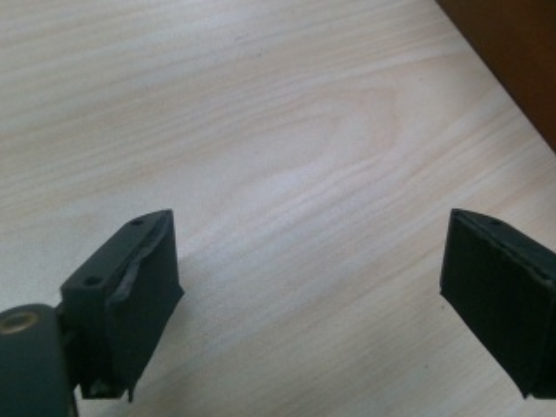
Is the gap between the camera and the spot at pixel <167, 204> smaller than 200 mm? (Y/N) Y
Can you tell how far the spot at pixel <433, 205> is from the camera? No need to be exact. In this image, the depth of the spot at pixel <433, 205> is roughly 142 mm.
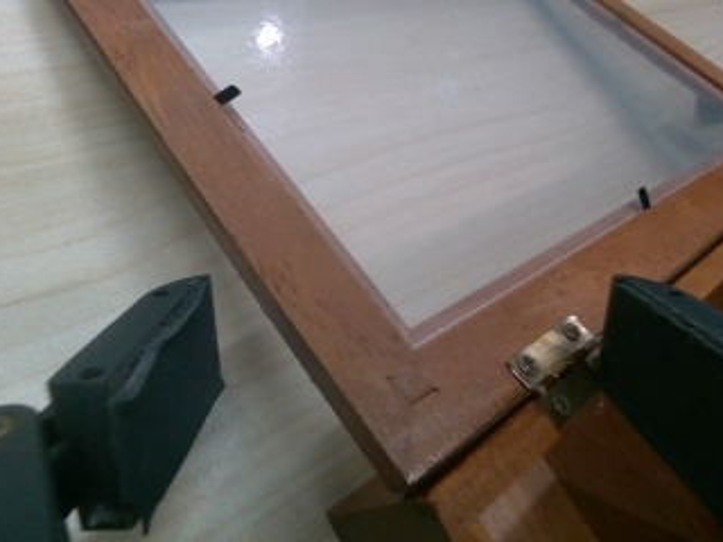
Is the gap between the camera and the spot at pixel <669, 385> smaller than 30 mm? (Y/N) N
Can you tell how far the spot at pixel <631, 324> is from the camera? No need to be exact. In this image, the depth of the spot at pixel <631, 324> is roughly 80 mm.
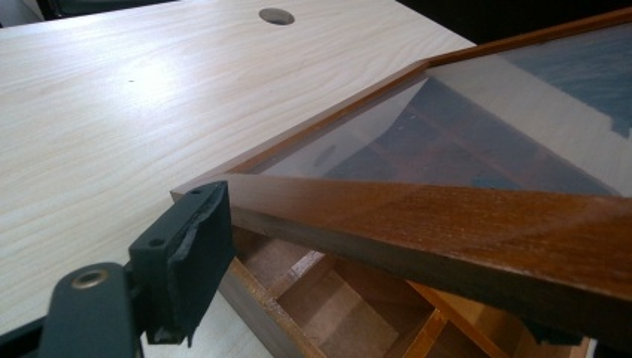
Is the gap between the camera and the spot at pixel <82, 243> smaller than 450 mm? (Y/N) Y
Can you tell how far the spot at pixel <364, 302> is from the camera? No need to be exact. In this image, the depth of the spot at pixel <364, 302> is roughly 203 mm.
